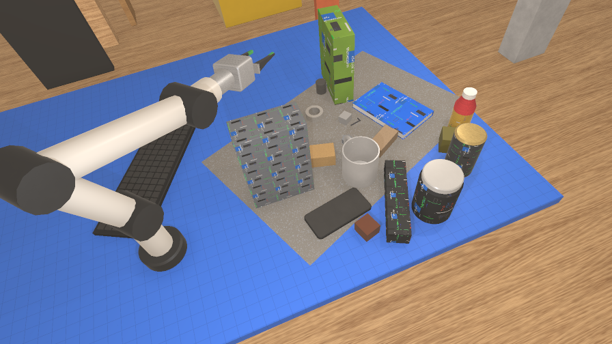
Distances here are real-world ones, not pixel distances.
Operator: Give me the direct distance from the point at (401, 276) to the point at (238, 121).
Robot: 101.7 cm
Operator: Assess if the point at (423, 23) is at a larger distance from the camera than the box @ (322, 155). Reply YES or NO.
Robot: YES
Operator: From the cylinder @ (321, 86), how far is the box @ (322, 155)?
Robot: 26.8 cm
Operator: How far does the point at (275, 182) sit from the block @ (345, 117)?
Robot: 30.3 cm
